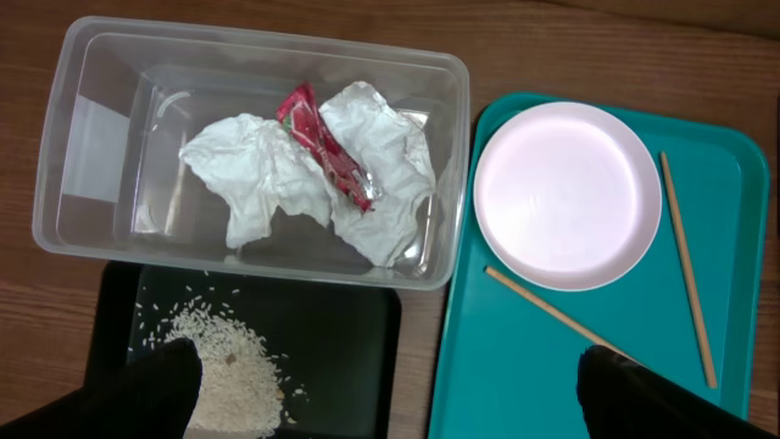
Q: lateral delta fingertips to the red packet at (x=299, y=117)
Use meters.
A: Looks like 0.085 meters left.
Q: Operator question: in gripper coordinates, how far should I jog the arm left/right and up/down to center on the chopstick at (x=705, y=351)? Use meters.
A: The gripper should go 0.317 meters right and 0.221 meters down.
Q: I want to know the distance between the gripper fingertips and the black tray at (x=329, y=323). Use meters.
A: My estimate: 0.310 meters.
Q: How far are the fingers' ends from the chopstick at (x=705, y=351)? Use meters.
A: It measures 0.449 meters.
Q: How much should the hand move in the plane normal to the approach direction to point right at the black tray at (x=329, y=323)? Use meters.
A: Shift 0.061 meters left and 0.191 meters down.
